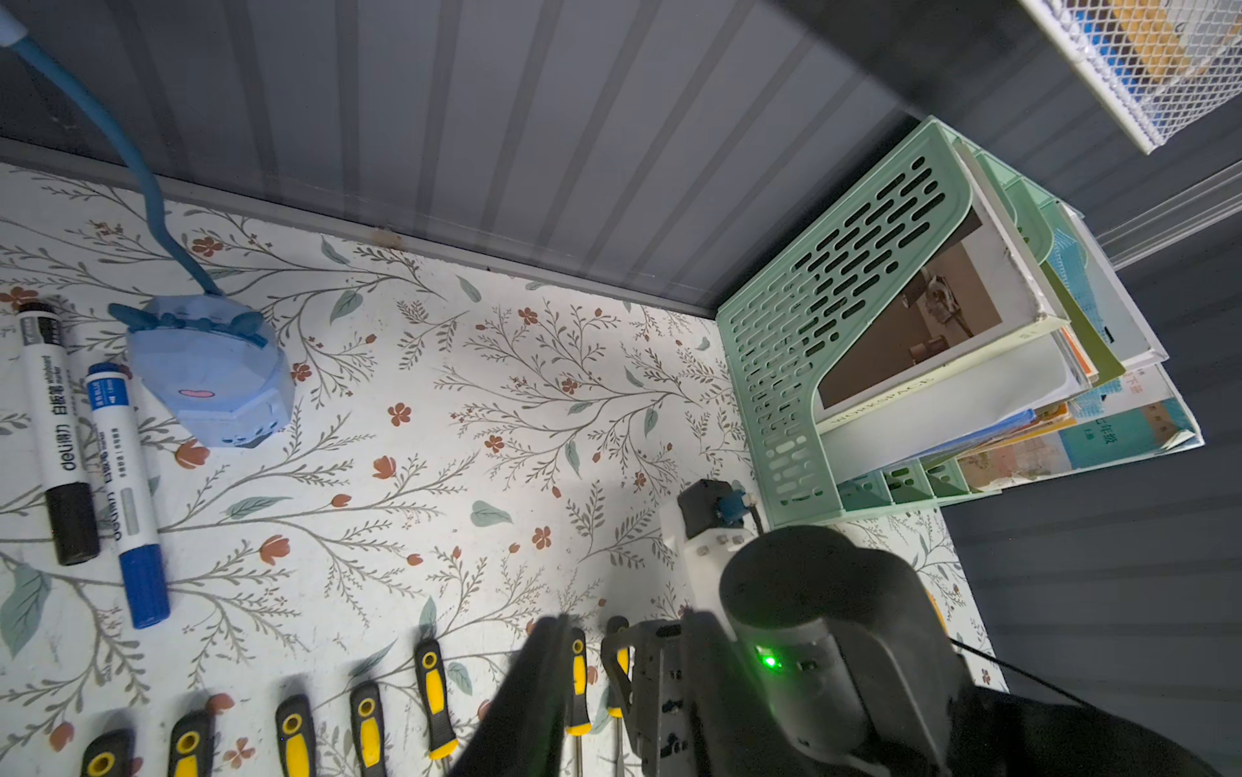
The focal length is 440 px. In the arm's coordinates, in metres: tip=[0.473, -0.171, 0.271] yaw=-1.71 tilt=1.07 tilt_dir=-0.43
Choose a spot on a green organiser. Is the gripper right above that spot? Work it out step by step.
Green organiser: at (804, 309)
Spot straight below the gripper: (446, 651)
Error right in the image ≈ 0.271 m
Error up in the image ≈ 0.277 m
Image right, in the arm's axes = (cos(yaw), sin(yaw)) = (cos(-1.71), sin(-1.71)) = (-0.139, -0.990)
Image up, in the arm's axes = (-sin(yaw), cos(yaw)) = (0.990, -0.139)
Move = error right × image right + error up × image up = 0.271 × (-0.139, -0.990) + 0.277 × (0.990, -0.139) = (0.237, -0.307) m
Target = tip + move = (0.473, -0.171) + (0.237, -0.307) = (0.710, -0.478) m
Length of the move = √(0.237² + (-0.307)²) = 0.388 m
Lined up (within 0.02 m)? 0.388 ≥ 0.02, so no
